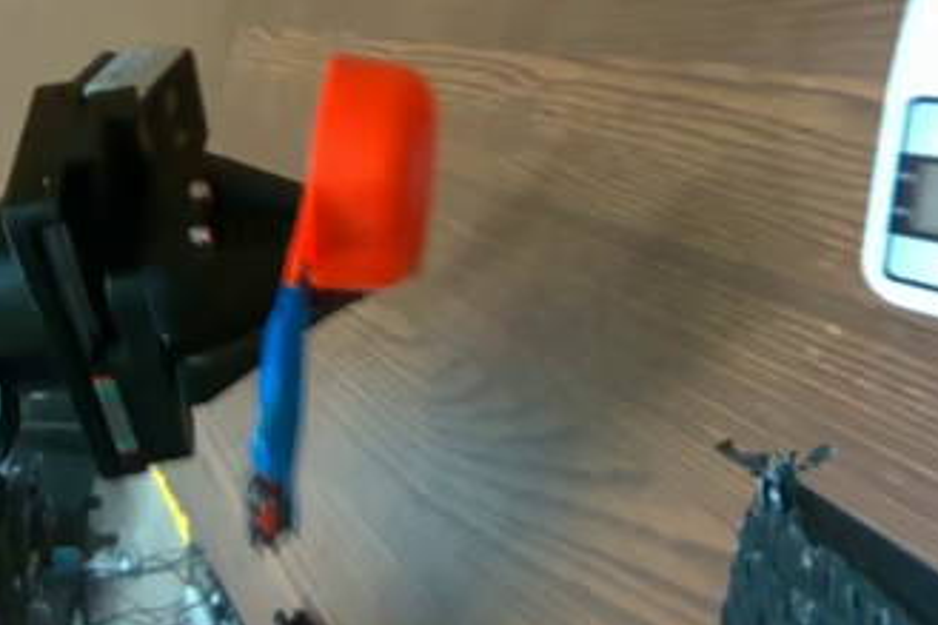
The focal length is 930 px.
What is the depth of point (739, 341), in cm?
33.6
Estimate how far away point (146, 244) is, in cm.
23.3
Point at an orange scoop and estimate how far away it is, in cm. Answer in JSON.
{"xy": [360, 232], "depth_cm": 22.8}
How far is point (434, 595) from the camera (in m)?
0.462
